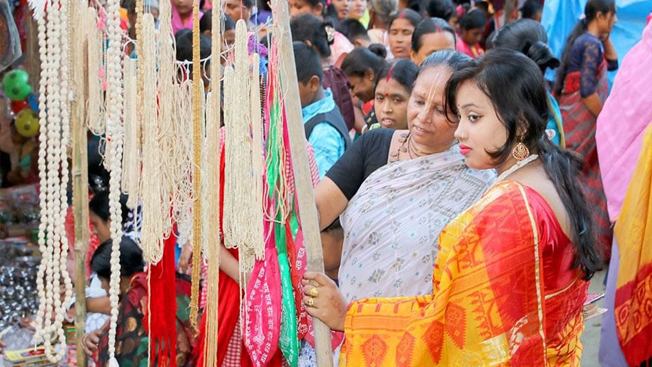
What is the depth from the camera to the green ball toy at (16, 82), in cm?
526.6
